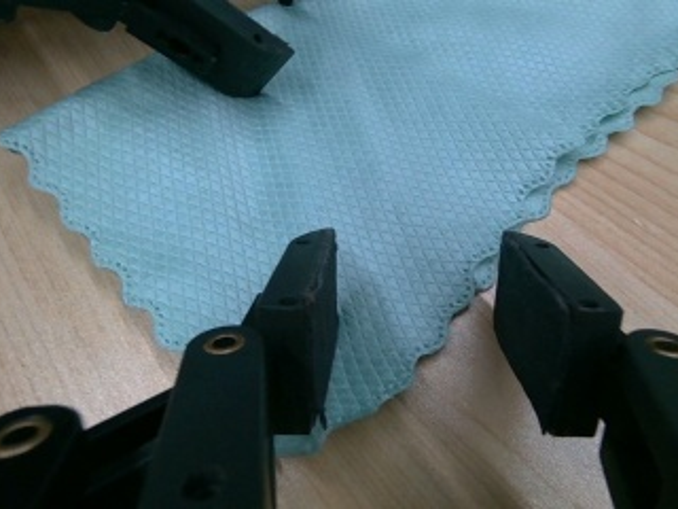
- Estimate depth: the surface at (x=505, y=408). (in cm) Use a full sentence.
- The camera depth at the surface at (x=505, y=408) is 9.7 centimetres.
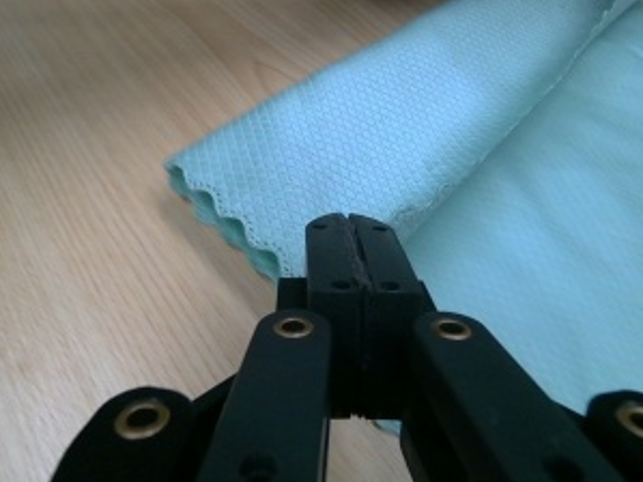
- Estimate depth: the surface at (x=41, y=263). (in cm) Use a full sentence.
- The camera depth at the surface at (x=41, y=263) is 13.7 centimetres.
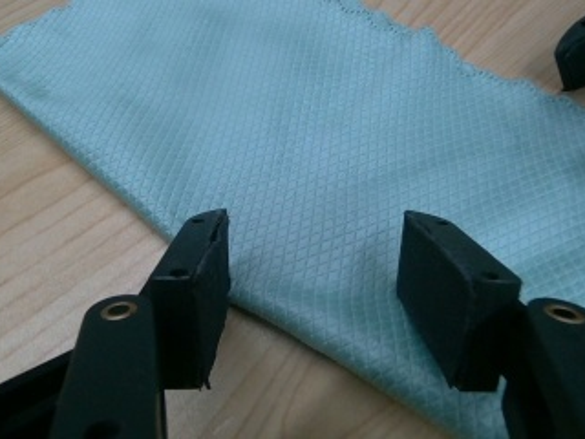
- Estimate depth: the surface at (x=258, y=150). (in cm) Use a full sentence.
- The camera depth at the surface at (x=258, y=150) is 12.1 centimetres.
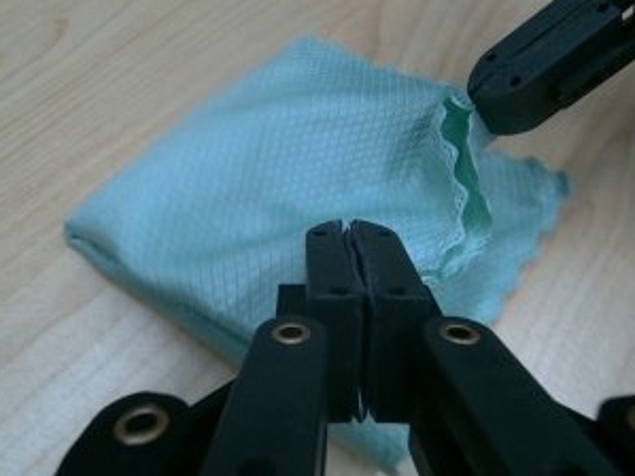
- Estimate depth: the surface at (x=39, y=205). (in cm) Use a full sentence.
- The camera depth at the surface at (x=39, y=205) is 15.5 centimetres.
